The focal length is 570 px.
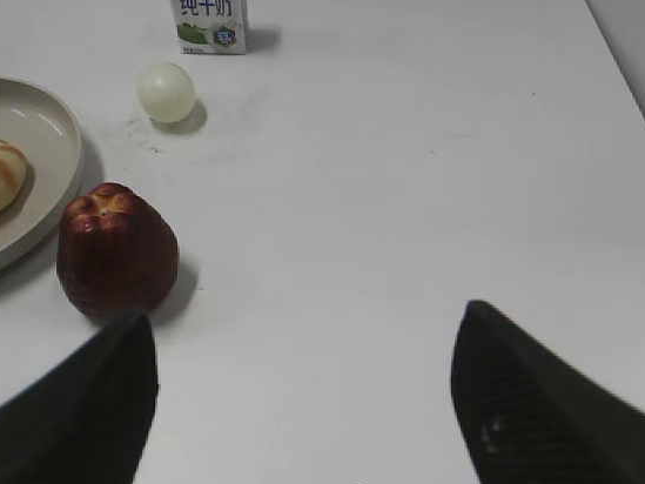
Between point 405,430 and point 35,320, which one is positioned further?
point 35,320

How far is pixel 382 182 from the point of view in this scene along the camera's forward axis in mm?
470

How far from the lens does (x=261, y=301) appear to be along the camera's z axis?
40.5cm

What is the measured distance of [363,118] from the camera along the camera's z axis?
521 mm

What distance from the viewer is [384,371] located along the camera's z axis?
0.369m

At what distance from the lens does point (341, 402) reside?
358mm

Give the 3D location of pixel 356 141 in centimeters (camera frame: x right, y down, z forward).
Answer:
(3.0, -8.8, 50.2)

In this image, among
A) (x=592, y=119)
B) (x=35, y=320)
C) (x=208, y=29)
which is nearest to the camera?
(x=35, y=320)

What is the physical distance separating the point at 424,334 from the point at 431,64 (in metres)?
0.300

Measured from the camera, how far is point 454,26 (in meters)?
0.601

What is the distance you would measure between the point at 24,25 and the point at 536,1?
0.557 meters

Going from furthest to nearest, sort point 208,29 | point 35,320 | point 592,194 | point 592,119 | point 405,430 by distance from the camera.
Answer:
point 208,29, point 592,119, point 592,194, point 35,320, point 405,430

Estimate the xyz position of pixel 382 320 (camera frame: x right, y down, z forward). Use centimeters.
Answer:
(4.0, 5.3, 39.0)

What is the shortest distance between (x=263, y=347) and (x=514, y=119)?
0.987 feet

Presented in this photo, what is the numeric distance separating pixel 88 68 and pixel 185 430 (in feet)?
1.307

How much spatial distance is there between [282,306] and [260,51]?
309 mm

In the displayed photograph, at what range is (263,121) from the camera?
0.525 m

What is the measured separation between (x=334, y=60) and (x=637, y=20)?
0.942 ft

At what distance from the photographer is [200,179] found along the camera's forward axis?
18.93 inches

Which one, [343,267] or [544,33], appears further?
[544,33]

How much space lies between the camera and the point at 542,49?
1.871ft

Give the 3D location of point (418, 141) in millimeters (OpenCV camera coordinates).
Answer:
(83, -87, 498)

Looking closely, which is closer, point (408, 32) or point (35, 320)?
point (35, 320)
